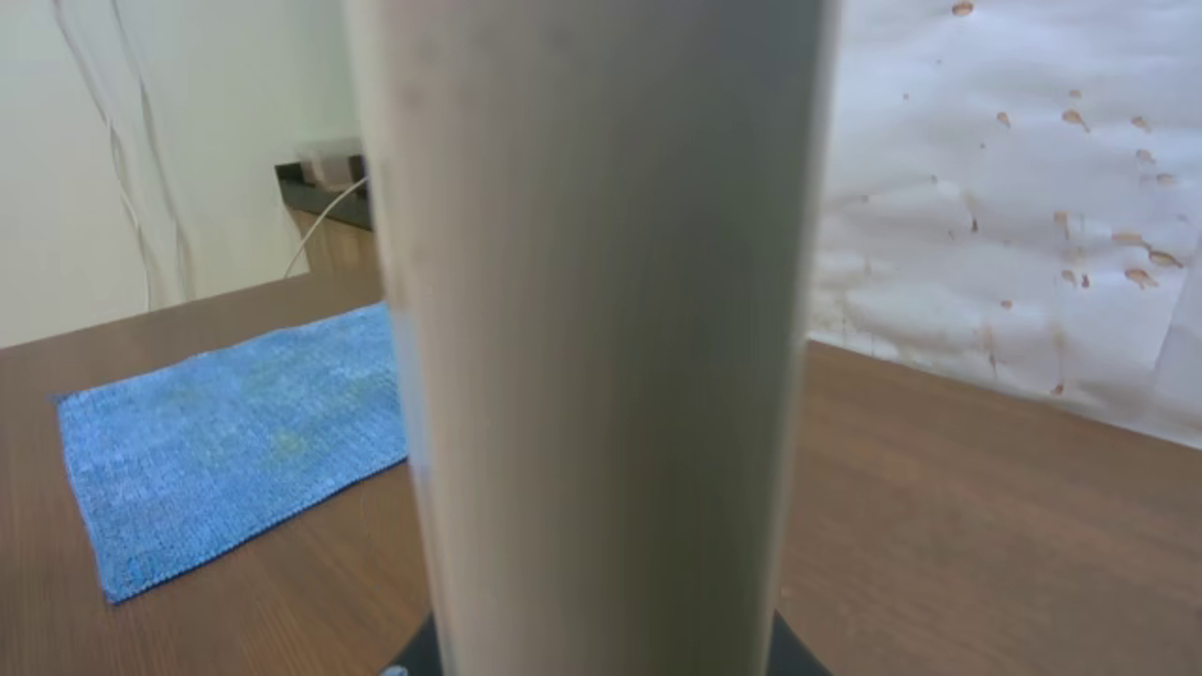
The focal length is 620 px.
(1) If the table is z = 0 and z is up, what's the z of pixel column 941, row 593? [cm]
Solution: It's 0.0 centimetres up.
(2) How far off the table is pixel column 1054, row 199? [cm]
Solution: Its height is 13.0 centimetres.
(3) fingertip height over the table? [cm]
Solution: The tips are 15.3 centimetres up.
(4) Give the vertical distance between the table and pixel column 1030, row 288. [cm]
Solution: It's 7.4 centimetres up.
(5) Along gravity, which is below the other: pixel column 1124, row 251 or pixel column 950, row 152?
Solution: It's pixel column 1124, row 251.
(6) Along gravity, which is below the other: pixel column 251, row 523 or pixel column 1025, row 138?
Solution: It's pixel column 251, row 523.
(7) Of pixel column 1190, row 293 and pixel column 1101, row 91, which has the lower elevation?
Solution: It's pixel column 1190, row 293.
